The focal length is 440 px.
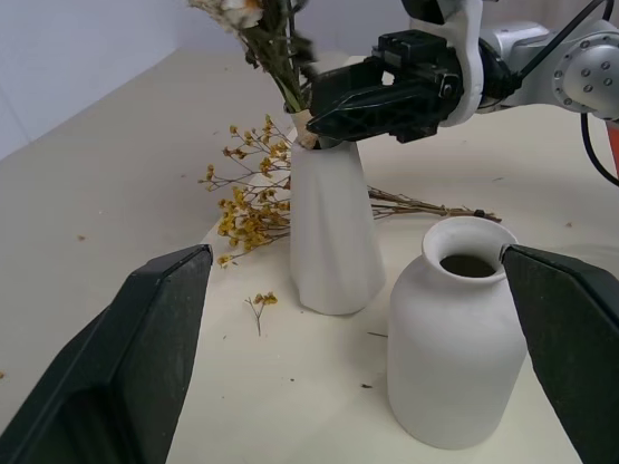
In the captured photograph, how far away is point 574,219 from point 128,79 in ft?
2.496

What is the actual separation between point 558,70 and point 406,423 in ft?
0.831

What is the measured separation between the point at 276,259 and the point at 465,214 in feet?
0.612

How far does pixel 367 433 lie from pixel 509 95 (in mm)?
244

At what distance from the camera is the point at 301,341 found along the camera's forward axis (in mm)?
330

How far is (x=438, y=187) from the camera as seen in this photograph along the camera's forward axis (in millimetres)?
455

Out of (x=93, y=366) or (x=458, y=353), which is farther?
(x=458, y=353)

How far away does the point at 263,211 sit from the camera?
43.8 cm

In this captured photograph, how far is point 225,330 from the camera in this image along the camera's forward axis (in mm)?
348

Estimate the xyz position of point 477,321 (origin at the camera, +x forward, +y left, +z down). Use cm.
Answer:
(20.3, -7.8, 4.2)

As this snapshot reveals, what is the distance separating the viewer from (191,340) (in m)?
0.089

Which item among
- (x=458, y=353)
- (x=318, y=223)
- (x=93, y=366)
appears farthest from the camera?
(x=318, y=223)

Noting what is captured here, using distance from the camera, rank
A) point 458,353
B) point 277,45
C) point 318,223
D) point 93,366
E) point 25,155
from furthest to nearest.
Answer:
1. point 25,155
2. point 318,223
3. point 277,45
4. point 458,353
5. point 93,366

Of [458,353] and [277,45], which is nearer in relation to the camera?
[458,353]

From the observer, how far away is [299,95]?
0.864 feet

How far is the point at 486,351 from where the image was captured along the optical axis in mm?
207

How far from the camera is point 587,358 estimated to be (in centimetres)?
7.2

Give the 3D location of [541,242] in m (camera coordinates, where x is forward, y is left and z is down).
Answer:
(0.384, -0.205, 0.009)

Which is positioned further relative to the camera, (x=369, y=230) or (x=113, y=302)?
(x=369, y=230)

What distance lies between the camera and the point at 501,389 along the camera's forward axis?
0.229 metres

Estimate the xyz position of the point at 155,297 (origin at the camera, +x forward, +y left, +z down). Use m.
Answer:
(0.073, 0.025, 0.011)

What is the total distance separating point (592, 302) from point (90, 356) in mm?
78

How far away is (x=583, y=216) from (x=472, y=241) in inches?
9.82
